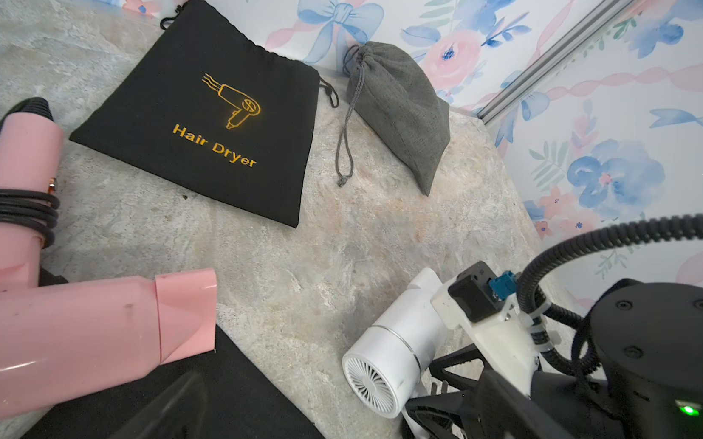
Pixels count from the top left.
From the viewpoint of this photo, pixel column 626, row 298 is 13.6 cm away.
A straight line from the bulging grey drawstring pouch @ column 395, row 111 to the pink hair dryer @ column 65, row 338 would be 41.1 cm long.
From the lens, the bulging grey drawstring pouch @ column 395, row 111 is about 42.5 cm away.
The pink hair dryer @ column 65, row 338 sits 15.2 cm from the camera.
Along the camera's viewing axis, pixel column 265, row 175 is 33.0 cm out.
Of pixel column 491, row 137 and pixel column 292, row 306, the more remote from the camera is pixel column 491, row 137.
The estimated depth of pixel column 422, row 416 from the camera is 23.8 cm.
